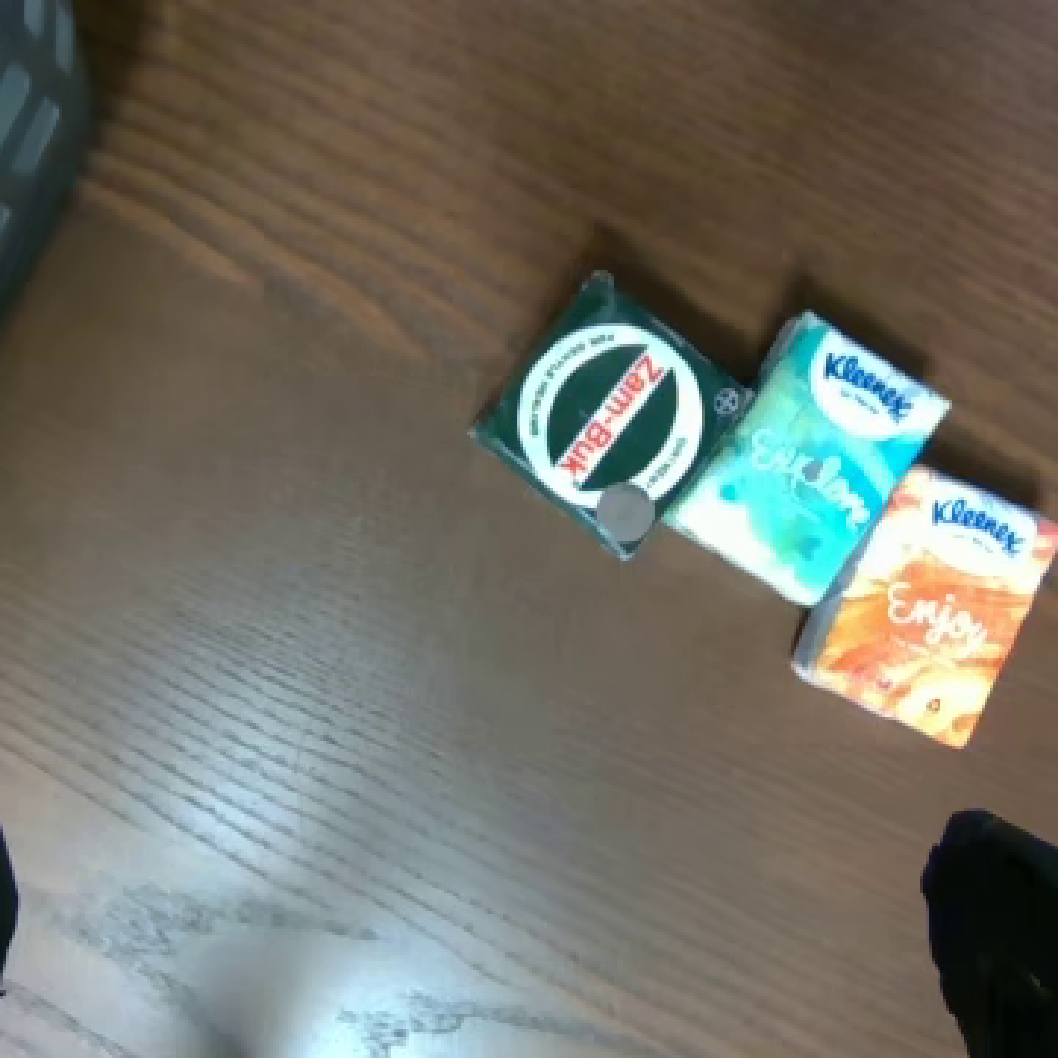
How much length does the teal tissue pack have? I need it in m. 0.073 metres
How wide is the teal tissue pack where the fingers would close on it? I need it in m. 0.048 metres
Let me know the depth of the teal tissue pack. I need it in m. 0.280 metres
